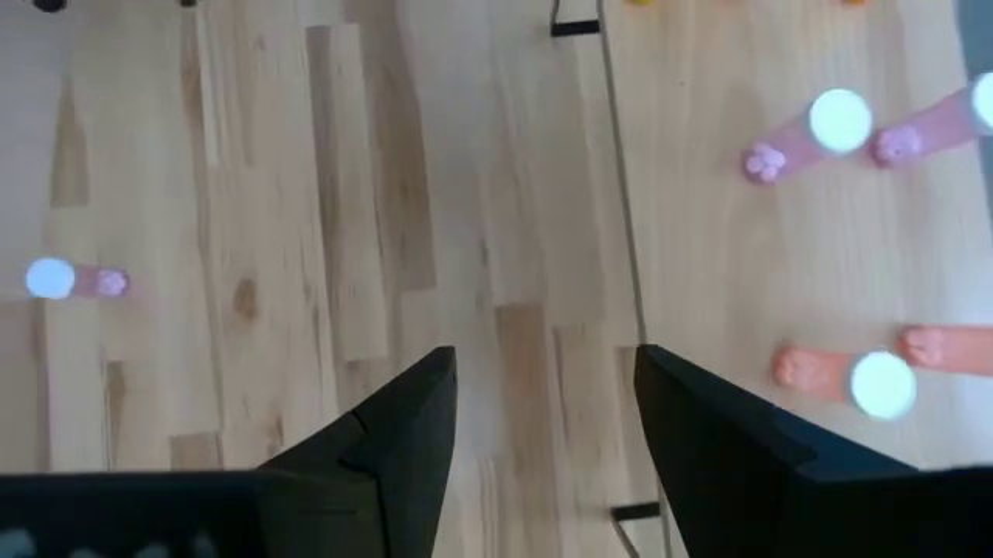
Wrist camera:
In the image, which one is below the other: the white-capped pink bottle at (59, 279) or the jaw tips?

the jaw tips

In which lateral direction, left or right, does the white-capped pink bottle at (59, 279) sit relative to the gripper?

left

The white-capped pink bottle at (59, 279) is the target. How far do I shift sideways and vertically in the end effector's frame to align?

31.1 centimeters left, 6.1 centimeters down

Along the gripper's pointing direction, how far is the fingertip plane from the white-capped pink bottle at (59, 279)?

around 21.5 centimeters

